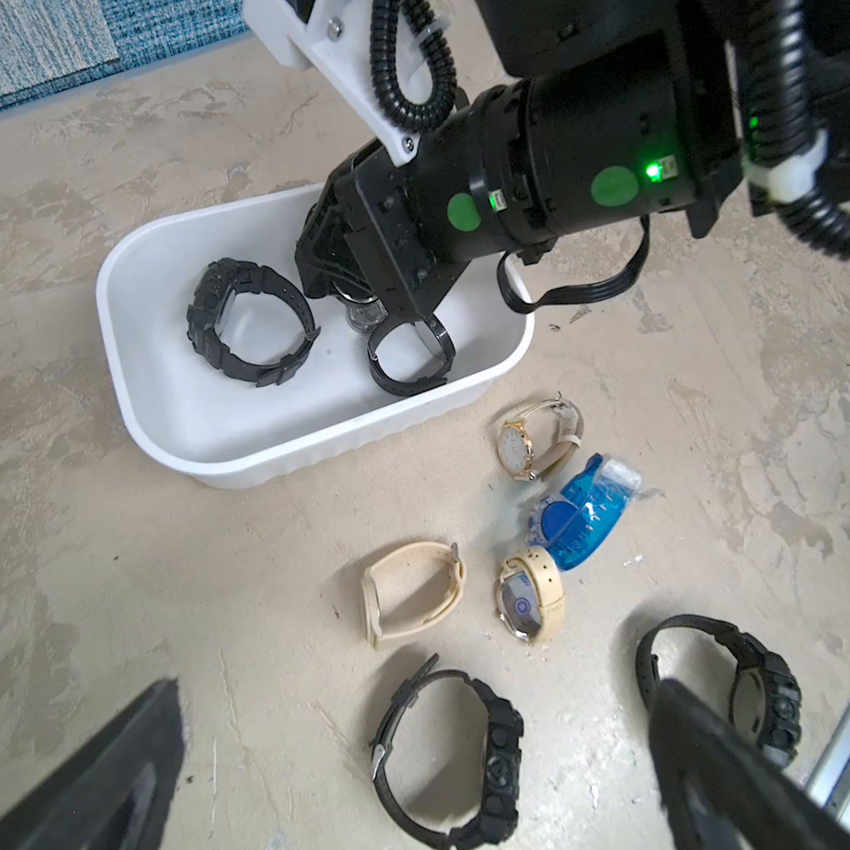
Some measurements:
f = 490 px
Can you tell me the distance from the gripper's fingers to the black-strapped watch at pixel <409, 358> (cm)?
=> 27.3 centimetres.
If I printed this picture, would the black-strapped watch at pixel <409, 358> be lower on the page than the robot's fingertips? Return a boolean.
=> False.
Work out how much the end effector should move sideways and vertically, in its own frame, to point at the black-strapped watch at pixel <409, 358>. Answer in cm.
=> 0.7 centimetres to the left; 3.2 centimetres down.
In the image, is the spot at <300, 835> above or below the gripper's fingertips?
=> Below.
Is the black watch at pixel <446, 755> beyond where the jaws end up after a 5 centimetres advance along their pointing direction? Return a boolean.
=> True
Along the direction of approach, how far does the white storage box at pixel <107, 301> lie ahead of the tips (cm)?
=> 20.3 centimetres.
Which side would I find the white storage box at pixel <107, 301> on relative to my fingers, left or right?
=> Left.
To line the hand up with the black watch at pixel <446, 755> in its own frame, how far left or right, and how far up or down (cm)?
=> 1.5 centimetres to the right; 17.8 centimetres down.
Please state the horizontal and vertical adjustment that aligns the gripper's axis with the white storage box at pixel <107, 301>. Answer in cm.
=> 16.9 centimetres to the left; 2.3 centimetres up.
